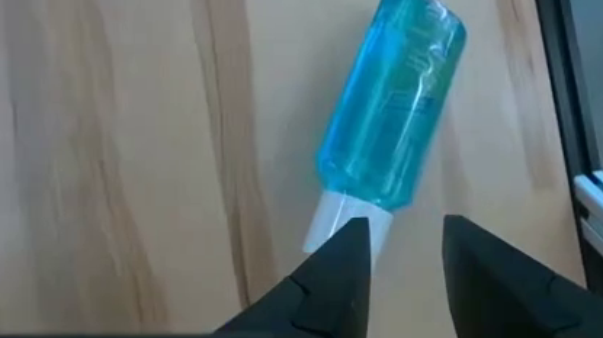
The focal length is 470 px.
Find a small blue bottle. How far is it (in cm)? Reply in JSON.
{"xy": [388, 110], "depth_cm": 14.1}
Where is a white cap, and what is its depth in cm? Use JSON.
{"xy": [340, 208], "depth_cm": 13.6}
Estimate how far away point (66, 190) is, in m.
0.119
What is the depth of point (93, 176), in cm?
12.2
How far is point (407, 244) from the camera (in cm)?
16.1
